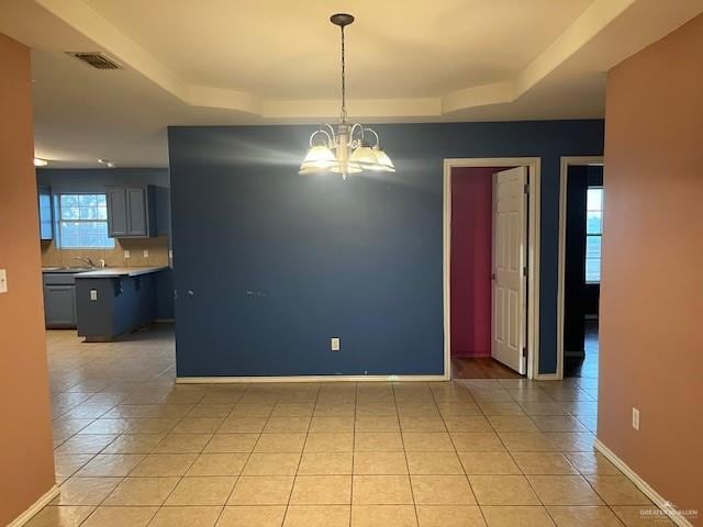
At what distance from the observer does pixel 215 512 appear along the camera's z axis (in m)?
2.49

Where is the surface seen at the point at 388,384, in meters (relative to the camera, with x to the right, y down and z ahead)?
(0.35, 1.15, 4.49)

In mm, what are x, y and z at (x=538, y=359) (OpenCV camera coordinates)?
(1815, 931, 4582)

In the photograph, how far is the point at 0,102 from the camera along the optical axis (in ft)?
7.45

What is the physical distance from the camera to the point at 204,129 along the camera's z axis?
4438 mm

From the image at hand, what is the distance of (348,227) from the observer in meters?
4.50

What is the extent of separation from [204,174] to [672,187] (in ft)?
12.1

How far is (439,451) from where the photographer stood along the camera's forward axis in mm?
3125

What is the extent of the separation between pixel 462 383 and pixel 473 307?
1.23m

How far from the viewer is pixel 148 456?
3.12 m

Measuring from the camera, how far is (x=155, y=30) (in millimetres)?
2676

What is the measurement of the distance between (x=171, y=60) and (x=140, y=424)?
8.78 feet

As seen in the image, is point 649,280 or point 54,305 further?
point 54,305

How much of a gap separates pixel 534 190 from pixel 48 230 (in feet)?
23.9

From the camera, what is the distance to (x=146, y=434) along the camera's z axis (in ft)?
11.4

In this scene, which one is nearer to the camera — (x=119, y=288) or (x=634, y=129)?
(x=634, y=129)

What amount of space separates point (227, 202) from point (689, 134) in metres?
3.56

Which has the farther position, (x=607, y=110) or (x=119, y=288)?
(x=119, y=288)

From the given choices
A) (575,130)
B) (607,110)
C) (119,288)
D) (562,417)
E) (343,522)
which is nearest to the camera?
(343,522)

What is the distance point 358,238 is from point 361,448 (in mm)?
1989

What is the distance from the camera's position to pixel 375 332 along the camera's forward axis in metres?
4.55

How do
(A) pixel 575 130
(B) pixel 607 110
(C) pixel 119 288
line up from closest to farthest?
(B) pixel 607 110
(A) pixel 575 130
(C) pixel 119 288

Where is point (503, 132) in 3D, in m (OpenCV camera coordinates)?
(1.43, -1.23, 4.43)
